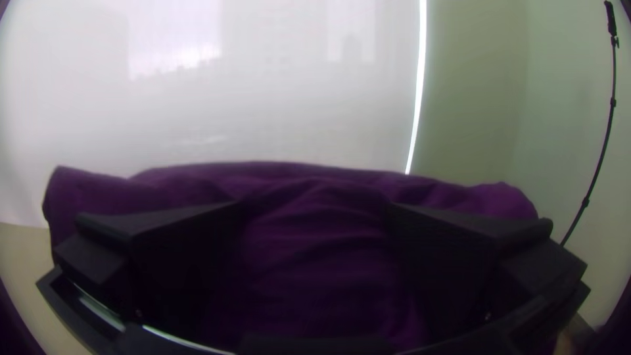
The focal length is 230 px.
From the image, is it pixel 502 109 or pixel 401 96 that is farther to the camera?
pixel 401 96

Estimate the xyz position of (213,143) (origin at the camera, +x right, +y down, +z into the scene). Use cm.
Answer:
(-20.1, -1.4, 41.0)

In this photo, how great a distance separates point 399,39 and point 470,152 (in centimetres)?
33.8

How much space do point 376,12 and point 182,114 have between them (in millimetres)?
466

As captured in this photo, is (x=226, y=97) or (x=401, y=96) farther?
(x=401, y=96)

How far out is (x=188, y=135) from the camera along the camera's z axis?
0.388 meters

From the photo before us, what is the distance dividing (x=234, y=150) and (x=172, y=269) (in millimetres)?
398

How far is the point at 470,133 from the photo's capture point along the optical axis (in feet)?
1.562

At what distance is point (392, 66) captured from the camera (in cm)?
49.4

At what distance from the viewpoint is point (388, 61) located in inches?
19.15

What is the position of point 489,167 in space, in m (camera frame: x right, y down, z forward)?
(0.434, 0.044, 0.443)

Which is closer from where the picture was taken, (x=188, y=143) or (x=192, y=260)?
(x=192, y=260)

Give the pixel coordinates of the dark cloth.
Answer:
(322,263)

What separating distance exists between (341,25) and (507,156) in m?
0.490

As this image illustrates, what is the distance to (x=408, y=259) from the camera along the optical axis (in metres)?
0.077

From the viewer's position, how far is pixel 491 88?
0.404 metres

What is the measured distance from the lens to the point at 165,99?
349mm

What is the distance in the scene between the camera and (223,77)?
378mm
